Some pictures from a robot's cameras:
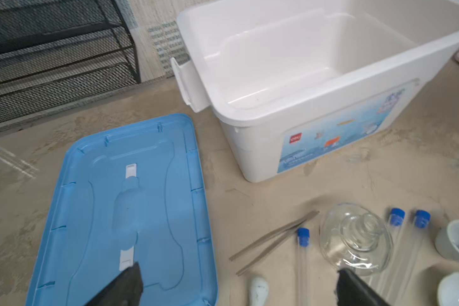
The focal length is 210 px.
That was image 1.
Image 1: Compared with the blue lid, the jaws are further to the right in the image.
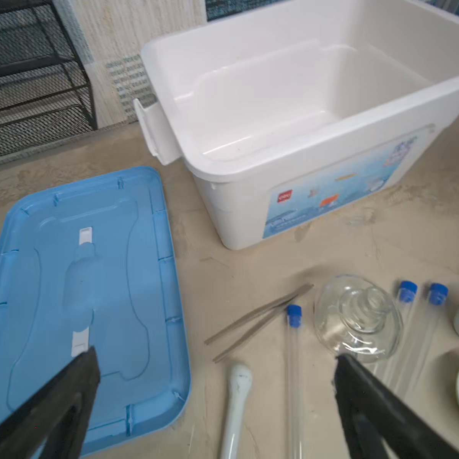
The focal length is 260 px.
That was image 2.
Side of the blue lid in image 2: left.
